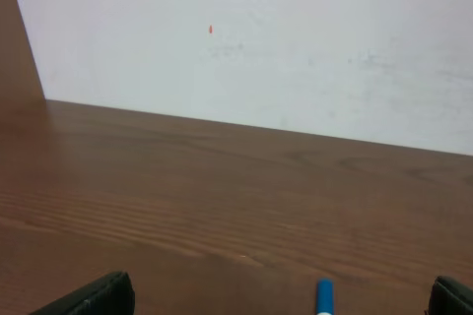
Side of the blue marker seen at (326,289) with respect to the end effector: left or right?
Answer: Right!
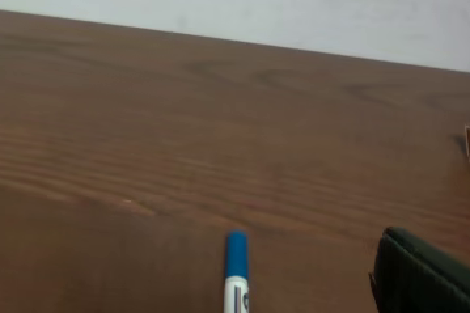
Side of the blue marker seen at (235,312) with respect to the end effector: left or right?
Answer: Right!
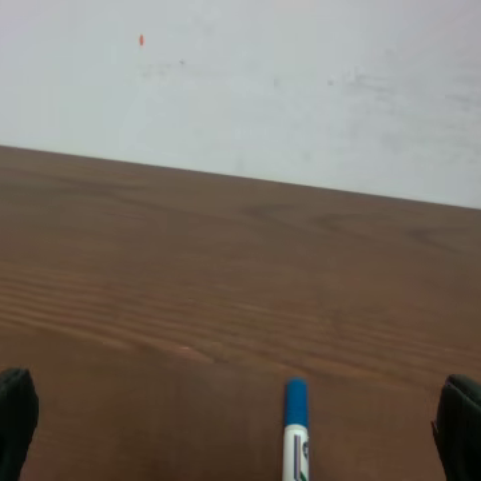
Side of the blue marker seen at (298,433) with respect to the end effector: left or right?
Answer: Right!
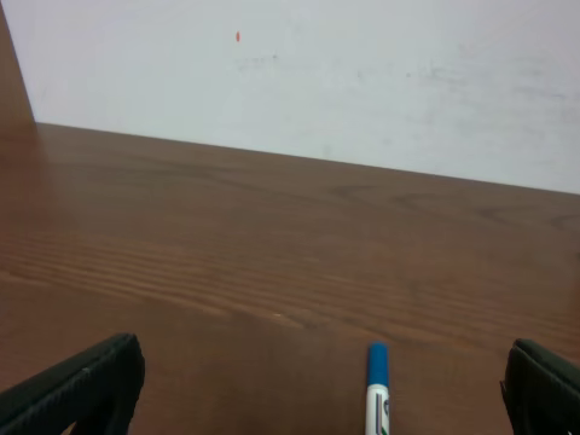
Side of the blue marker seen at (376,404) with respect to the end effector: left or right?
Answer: Right!
